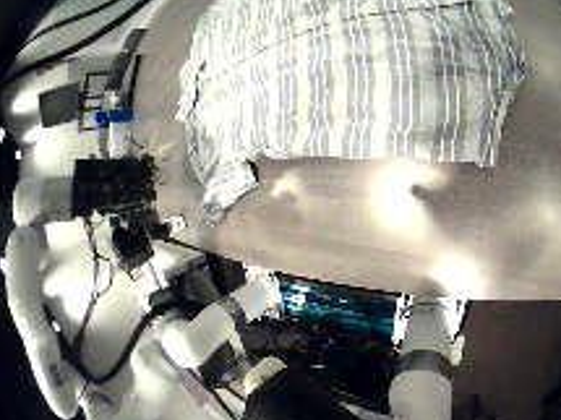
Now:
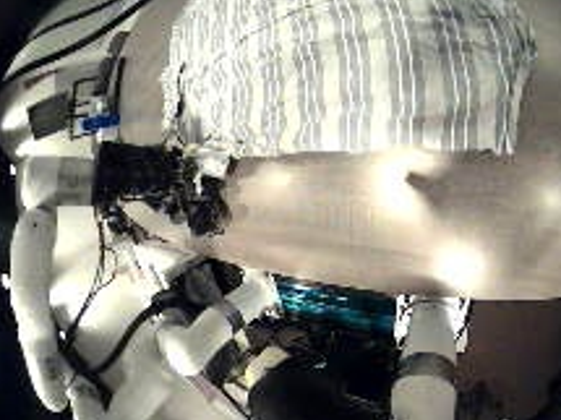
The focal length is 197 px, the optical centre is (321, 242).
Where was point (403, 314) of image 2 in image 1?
[401, 316]
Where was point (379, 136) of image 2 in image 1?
[378, 148]
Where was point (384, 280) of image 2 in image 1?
[383, 279]
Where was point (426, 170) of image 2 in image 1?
[426, 178]
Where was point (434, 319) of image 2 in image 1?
[431, 321]
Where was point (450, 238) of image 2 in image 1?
[447, 241]
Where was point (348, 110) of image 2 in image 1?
[352, 123]
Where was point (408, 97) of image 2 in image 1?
[405, 114]
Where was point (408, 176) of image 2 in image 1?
[410, 183]
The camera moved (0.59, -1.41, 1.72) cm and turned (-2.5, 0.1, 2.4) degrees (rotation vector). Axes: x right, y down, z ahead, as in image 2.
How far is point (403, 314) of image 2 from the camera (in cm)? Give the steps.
In image 1: (401, 316)
Lens distortion: too large to triangulate
Depth by eye ≈ 38.4 cm
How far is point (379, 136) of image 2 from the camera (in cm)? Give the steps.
In image 1: (378, 148)
Lens distortion: too large to triangulate
Depth by eye ≈ 20.1 cm
